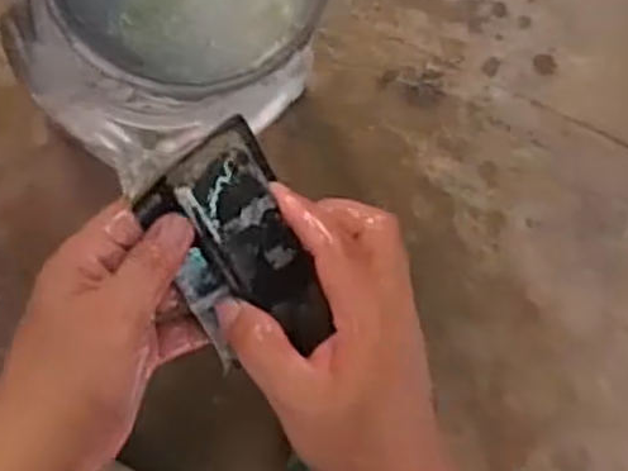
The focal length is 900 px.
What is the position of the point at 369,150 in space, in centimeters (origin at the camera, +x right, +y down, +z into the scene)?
(8.4, -13.6, 142.7)

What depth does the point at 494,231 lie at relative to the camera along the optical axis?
142.2 cm

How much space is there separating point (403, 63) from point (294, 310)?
1015 mm

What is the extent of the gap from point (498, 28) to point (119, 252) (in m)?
1.132

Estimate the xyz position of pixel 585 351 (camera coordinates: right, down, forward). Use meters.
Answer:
(0.428, 0.183, 1.476)

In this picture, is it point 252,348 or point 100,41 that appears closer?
point 252,348

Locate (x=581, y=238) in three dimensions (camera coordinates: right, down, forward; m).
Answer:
(0.426, 0.004, 1.486)

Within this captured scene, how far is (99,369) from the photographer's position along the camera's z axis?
1.203 feet

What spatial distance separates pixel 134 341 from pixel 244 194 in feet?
0.271

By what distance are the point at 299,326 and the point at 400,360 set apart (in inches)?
2.07

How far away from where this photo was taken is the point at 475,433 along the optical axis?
1.531 meters

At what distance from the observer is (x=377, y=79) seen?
55.20 inches

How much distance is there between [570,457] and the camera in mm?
1472

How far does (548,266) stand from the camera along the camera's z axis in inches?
57.78

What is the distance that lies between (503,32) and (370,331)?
1093mm

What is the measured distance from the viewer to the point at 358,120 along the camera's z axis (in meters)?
1.422

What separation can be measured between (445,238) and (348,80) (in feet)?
0.958

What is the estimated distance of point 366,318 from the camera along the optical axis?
40.6 cm

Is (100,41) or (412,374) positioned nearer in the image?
(412,374)

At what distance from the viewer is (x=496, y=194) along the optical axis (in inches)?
56.27
